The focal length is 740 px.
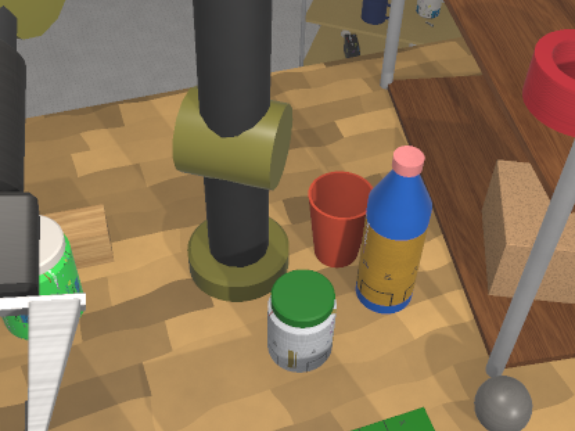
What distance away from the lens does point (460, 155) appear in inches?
39.00

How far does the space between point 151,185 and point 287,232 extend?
18.6 centimetres

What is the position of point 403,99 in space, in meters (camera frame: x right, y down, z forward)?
(0.171, -0.171, 1.071)

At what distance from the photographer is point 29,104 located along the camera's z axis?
2244 mm

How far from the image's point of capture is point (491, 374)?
77.0 cm

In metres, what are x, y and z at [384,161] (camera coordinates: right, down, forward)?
(0.132, -0.073, 0.994)

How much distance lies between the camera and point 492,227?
84.4cm

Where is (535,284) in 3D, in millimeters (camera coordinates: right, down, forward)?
(224, 63, 653)

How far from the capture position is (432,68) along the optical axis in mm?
1141

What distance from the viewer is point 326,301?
721 mm

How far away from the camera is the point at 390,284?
2.581 ft

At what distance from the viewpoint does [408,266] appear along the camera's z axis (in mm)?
769

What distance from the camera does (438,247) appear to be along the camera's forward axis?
0.893 meters
